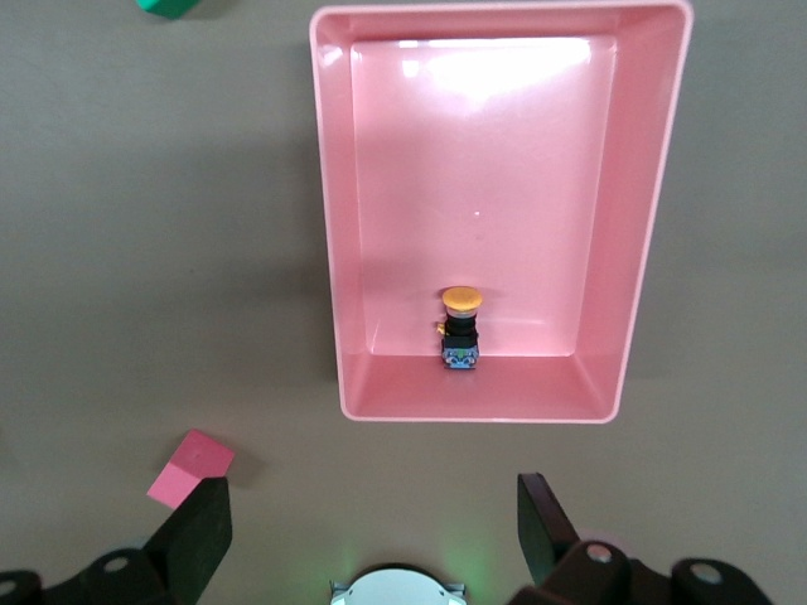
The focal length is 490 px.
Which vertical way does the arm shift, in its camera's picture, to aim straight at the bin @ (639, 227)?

Up.

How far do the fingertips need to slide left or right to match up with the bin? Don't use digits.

One hundred eighty-six millimetres to the right.

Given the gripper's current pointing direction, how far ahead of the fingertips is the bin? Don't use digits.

Two hundred eight millimetres.

